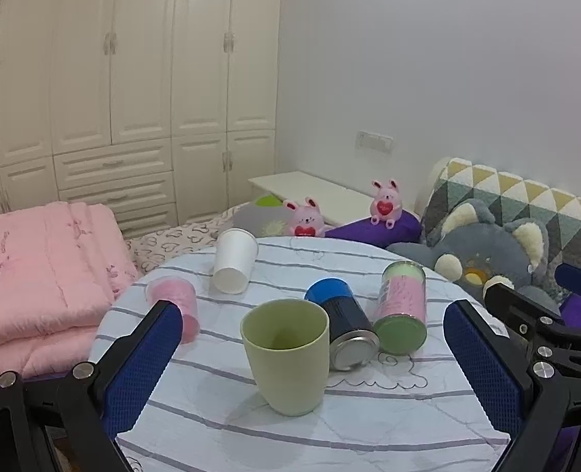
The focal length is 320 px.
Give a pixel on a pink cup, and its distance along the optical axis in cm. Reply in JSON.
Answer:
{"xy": [186, 291], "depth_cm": 38.5}

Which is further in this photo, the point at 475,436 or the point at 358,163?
the point at 358,163

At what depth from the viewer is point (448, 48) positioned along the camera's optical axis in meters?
1.04

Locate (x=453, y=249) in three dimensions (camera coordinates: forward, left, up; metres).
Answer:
(0.888, -0.501, -0.047)

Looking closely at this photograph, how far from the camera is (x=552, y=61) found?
697mm

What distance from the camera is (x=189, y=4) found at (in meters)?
1.52

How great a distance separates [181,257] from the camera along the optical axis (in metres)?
0.55

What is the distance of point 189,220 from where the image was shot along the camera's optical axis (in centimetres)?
211.9

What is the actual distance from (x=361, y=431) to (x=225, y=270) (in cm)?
28.2

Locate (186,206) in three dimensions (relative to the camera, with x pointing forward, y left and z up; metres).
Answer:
(2.075, 0.706, 0.189)

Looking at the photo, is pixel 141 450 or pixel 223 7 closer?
pixel 141 450

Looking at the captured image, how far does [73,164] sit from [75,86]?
458 millimetres

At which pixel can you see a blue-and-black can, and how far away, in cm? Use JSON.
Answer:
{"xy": [342, 323], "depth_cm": 32.8}

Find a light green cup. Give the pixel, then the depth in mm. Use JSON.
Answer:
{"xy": [288, 357], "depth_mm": 238}

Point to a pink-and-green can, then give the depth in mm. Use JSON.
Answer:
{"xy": [401, 308], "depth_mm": 343}

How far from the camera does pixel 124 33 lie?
139.3 cm

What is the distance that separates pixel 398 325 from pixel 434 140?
116.0 centimetres

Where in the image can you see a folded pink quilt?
(4,285)

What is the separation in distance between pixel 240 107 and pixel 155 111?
0.59m

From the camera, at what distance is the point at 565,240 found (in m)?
0.70

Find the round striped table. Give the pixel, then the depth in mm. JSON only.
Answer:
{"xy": [318, 454], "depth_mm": 236}

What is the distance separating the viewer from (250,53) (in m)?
1.90

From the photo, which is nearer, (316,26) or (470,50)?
(470,50)
